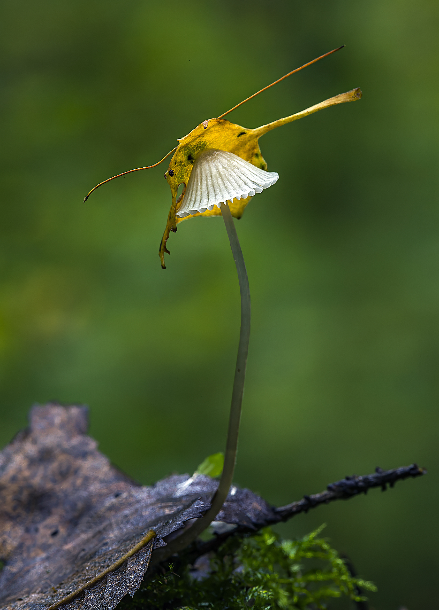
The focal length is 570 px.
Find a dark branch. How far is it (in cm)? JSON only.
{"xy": [320, 498], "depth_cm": 7.2}
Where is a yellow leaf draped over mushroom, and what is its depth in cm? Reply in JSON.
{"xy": [229, 144], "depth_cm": 7.0}
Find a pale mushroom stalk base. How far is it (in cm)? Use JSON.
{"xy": [234, 403], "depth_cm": 6.9}
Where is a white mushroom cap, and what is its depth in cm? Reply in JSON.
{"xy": [221, 181], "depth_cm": 6.5}
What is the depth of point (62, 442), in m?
0.098
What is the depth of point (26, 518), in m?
0.090
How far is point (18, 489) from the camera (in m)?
0.093
